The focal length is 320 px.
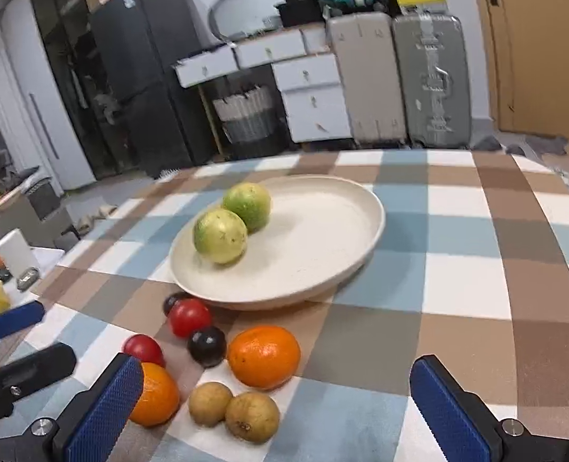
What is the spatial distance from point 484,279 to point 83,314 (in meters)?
0.43

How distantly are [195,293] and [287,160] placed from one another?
37.2cm

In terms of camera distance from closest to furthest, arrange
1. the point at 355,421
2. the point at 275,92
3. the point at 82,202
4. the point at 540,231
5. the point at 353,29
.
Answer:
the point at 355,421, the point at 540,231, the point at 353,29, the point at 275,92, the point at 82,202

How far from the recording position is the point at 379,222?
0.954 ft

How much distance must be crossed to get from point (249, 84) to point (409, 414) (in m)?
2.63

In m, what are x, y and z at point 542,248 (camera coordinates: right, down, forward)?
(0.253, 0.008, 0.242)

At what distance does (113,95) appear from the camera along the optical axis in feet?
8.66

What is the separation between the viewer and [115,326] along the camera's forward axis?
0.963ft

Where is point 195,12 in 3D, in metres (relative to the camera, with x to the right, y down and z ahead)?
(-0.805, -2.080, 2.434)

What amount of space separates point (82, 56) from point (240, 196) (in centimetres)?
365.9

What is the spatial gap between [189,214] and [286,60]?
1.73 metres

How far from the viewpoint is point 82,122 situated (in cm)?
313.5

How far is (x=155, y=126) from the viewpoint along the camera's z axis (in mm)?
2652

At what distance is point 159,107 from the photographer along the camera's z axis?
250.5 cm

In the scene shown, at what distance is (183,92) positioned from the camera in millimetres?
2483

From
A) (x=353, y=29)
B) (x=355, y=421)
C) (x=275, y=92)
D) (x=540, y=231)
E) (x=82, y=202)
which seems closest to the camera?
(x=355, y=421)

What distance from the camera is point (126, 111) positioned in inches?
105.42

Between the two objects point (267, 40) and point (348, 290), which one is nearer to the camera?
point (348, 290)

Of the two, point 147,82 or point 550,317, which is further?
point 147,82

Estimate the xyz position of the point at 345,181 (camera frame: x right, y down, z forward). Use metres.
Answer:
(0.072, -0.059, 0.374)

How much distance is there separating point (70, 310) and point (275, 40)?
6.418ft

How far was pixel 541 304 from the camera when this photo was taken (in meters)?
0.19

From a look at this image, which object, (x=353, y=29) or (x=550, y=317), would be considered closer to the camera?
(x=550, y=317)
